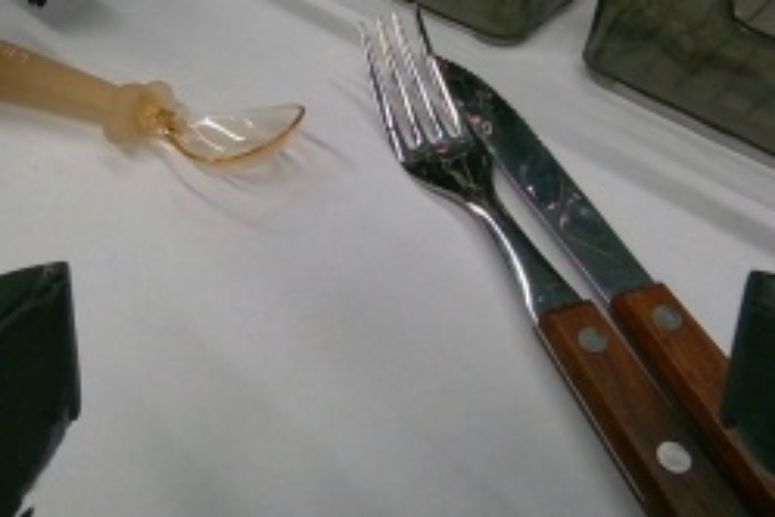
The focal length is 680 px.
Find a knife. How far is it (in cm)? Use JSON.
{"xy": [686, 359], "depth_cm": 13.4}
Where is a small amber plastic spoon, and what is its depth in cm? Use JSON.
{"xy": [1, 70], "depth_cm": 20.4}
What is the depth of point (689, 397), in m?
0.130
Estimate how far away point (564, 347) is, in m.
0.139
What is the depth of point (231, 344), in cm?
15.2
